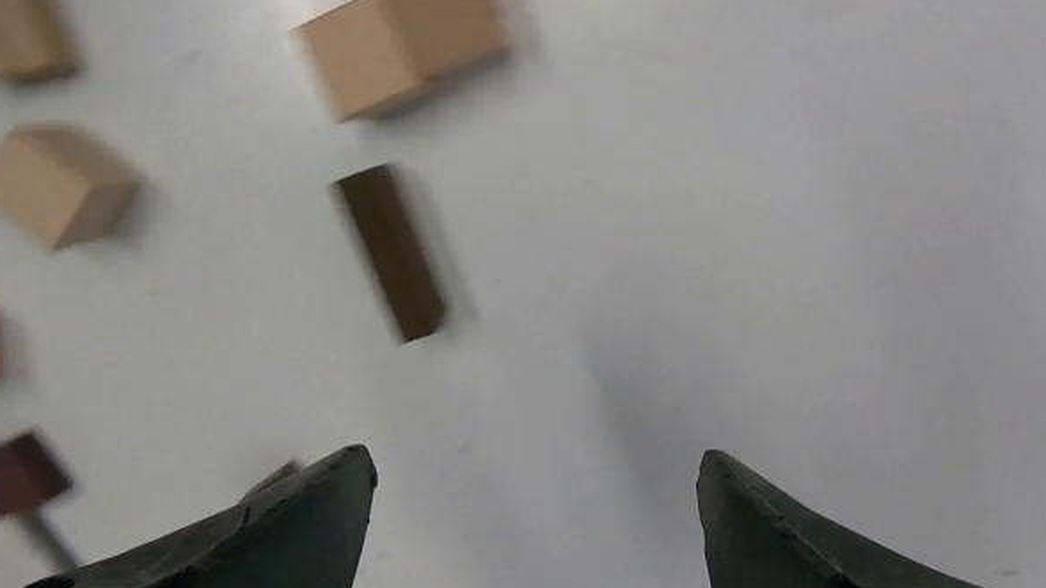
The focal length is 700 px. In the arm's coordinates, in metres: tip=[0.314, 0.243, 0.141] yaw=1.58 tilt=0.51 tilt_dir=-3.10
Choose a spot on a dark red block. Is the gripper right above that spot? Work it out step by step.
Dark red block: pixel (20, 476)
Where the gripper would land: (555, 300)
Gap right in the image ~ -0.229 m
Gap up in the image ~ -0.075 m
Image right, in the arm's axes = (cos(yaw), sin(yaw)) = (cos(1.58), sin(1.58)) = (-0.009, 1.000)
Image up, in the arm's axes = (-sin(yaw), cos(yaw)) = (-1.000, -0.009)
Move = gap right * image right + gap up * image up = -0.229 * (-0.009, 1.000) + (-0.075) * (-1.000, -0.009) = (0.077, -0.228) m
Target = tip + move = (0.314, 0.243) + (0.077, -0.228) = (0.391, 0.015) m
Distance to move = sqrt(0.077**2 + (-0.228)**2) = 0.241 m
Lined up (within 0.02 m)? 0.241 >= 0.02, so no
